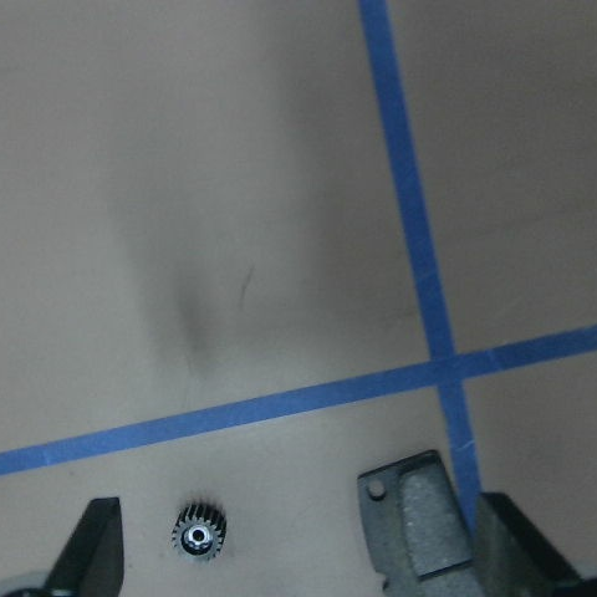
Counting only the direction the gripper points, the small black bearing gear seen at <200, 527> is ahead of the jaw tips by 0.075 m.
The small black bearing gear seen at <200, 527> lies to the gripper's left.
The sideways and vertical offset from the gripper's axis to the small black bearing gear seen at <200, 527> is 0.033 m left and 0.046 m down.
